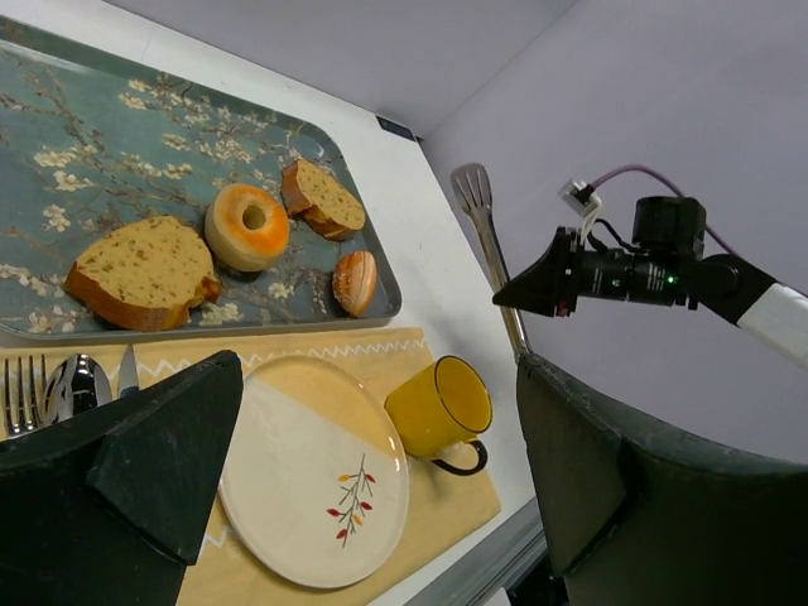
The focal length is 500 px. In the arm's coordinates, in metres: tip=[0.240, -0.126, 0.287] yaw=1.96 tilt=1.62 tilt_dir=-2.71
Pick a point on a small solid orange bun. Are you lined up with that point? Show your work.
Small solid orange bun: at (245, 221)
Spot straight below the gripper: (78, 555)
Error right in the image ≈ 0.021 m
Error up in the image ≈ 0.311 m
Image right, in the arm's axes = (cos(yaw), sin(yaw)) = (cos(1.96), sin(1.96)) = (-0.379, 0.925)
Image up, in the arm's axes = (-sin(yaw), cos(yaw)) = (-0.925, -0.379)
Move = error right · image right + error up · image up = 0.021 · (-0.379, 0.925) + 0.311 · (-0.925, -0.379) = (-0.296, -0.098) m
Target = tip + move = (0.240, -0.126) + (-0.296, -0.098) = (-0.056, -0.224) m
Length of the move = √((-0.296)² + (-0.098)²) = 0.312 m
Lined up (within 0.02 m)? 0.312 ≥ 0.02, so no
